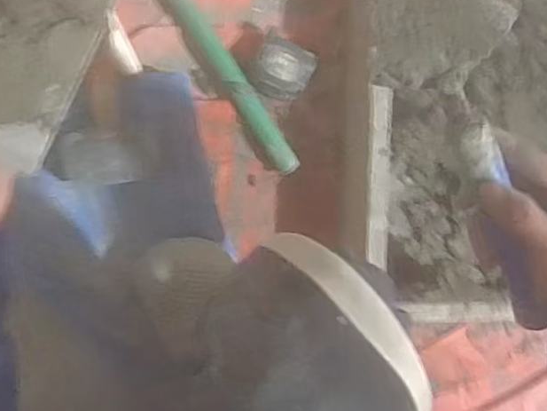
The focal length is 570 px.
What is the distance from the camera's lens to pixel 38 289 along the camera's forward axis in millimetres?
610

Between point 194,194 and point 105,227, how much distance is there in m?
0.106

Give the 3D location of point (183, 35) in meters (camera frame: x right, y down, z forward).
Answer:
(-0.104, -0.196, 0.643)

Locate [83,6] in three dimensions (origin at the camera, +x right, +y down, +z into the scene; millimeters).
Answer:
(-120, -125, 345)

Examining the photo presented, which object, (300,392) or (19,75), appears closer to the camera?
(300,392)

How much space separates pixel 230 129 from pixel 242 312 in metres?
0.415

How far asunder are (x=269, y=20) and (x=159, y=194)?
24.5 centimetres

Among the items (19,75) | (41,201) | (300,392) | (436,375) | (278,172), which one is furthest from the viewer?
(436,375)

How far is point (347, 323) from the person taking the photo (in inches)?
10.31

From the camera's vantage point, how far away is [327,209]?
2.232 ft

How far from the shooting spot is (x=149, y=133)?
2.075 ft

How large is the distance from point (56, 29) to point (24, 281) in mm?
348

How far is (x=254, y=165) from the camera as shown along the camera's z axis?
67.5 cm

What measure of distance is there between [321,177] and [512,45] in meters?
0.279

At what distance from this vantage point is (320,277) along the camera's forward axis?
0.272 meters

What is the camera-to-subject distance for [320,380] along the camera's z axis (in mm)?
250

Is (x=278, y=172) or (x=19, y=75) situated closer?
(x=19, y=75)

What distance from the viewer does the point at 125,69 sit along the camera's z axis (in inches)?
24.02

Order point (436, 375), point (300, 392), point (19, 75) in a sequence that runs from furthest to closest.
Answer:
point (436, 375)
point (19, 75)
point (300, 392)

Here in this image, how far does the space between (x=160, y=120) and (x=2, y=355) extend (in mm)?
337

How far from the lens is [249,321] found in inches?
10.40

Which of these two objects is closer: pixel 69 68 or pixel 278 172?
pixel 69 68

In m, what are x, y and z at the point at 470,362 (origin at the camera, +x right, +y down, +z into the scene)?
(0.248, 0.198, 0.771)
